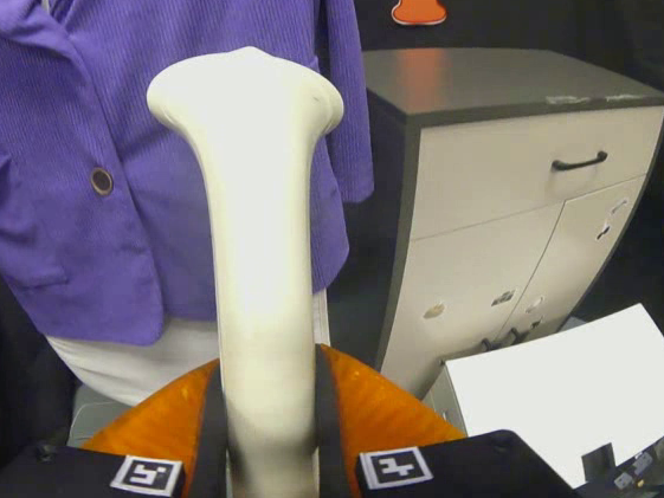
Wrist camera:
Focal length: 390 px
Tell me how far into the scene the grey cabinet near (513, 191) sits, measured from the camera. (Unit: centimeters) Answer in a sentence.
Looking through the camera, the grey cabinet near (513, 191) is about 42.6 cm away.

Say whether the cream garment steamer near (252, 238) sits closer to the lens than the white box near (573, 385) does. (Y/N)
Y

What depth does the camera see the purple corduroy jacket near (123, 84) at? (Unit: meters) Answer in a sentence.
The purple corduroy jacket near (123, 84) appears at a camera distance of 0.226 m.

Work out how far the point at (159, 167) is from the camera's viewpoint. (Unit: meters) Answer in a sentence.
The distance from the camera to the point at (159, 167) is 0.272 m.

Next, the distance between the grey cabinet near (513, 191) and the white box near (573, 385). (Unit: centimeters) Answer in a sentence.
The real-world distance between the grey cabinet near (513, 191) and the white box near (573, 385) is approximately 50.6 cm.

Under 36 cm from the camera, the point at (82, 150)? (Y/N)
Y

